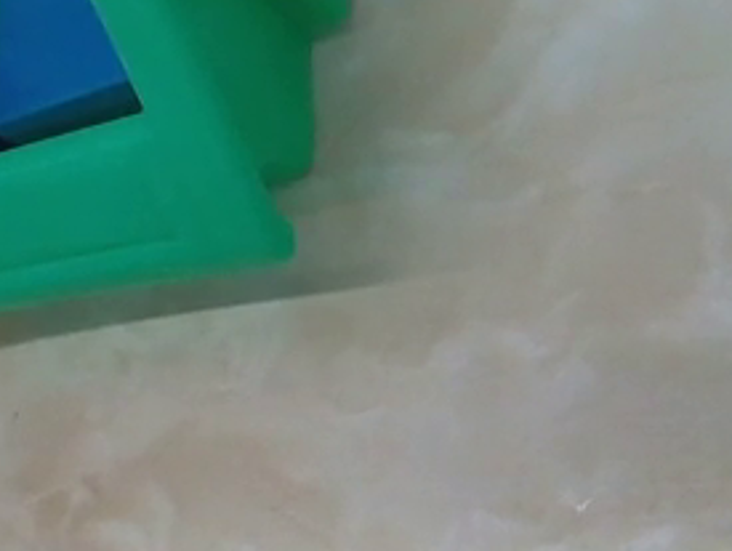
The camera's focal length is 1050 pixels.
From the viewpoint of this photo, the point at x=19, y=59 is 19.1 centimeters away.
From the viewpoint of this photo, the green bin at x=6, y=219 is 17.3 centimeters away.
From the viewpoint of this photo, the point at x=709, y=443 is 15.2 centimeters away.
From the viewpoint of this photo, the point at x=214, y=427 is 19.1 centimeters away.
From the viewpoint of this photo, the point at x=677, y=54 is 16.9 centimeters away.
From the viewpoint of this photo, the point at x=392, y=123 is 19.0 centimeters away.
